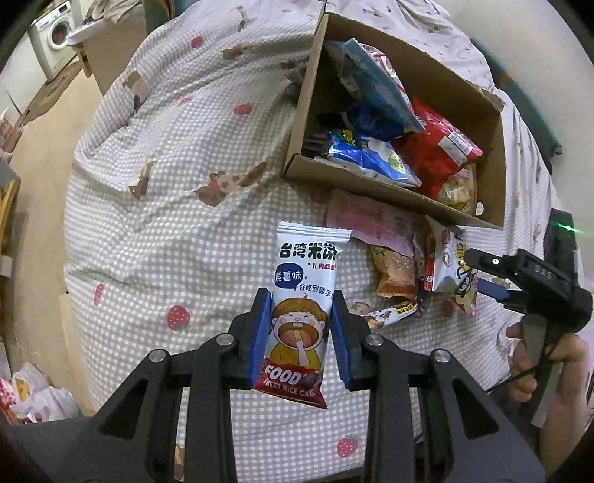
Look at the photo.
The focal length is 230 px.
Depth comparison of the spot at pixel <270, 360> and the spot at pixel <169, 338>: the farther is the spot at pixel <169, 338>.
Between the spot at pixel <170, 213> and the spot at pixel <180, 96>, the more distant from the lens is the spot at pixel <180, 96>.
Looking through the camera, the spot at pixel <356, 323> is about 3.5 inches away.
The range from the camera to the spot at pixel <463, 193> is 9.8 inches.
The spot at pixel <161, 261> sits 6.9 inches from the camera.
